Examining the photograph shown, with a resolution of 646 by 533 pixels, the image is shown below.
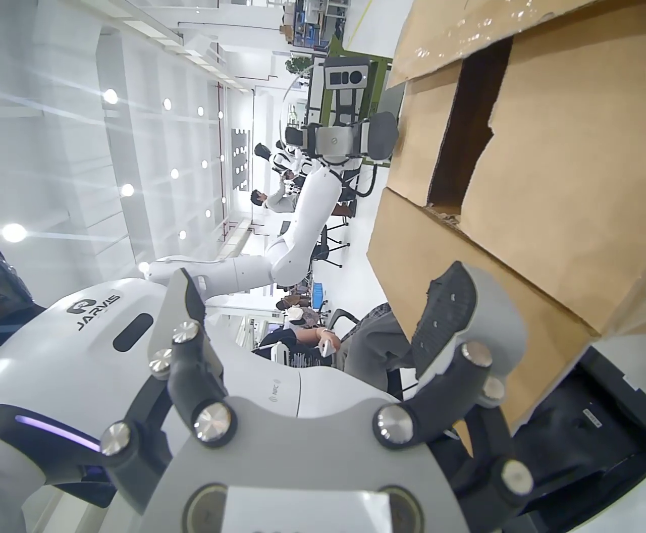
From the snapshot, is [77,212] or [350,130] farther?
[77,212]

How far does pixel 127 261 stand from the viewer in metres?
4.69

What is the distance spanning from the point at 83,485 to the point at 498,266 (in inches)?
22.53

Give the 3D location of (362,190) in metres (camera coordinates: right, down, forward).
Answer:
(0.684, -0.962, 3.220)

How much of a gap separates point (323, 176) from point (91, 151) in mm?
5073

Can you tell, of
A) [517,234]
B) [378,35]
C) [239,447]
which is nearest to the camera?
[239,447]

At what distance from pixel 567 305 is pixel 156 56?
22.113 feet

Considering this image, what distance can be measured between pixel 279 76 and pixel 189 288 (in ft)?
23.77

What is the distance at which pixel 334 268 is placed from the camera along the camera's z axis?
4.29 metres

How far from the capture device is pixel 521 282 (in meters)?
0.13

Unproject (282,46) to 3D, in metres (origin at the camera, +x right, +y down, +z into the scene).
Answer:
(-0.616, -4.742, 5.048)

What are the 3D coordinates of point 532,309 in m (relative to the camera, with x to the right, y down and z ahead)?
(0.118, 0.025, 0.121)

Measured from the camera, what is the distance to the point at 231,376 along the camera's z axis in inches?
14.46

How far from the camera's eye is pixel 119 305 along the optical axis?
1.113ft

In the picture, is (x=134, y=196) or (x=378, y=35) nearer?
(x=378, y=35)

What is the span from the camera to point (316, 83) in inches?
69.10

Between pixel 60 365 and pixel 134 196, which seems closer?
pixel 60 365

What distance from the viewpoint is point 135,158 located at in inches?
174.48

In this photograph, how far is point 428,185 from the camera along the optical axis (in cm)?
23.6

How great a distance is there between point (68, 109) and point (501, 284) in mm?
5339

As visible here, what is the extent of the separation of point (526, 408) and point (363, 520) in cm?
13.1

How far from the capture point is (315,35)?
4.71 meters

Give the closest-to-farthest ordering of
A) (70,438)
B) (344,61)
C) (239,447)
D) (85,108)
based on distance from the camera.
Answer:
(239,447) < (70,438) < (344,61) < (85,108)
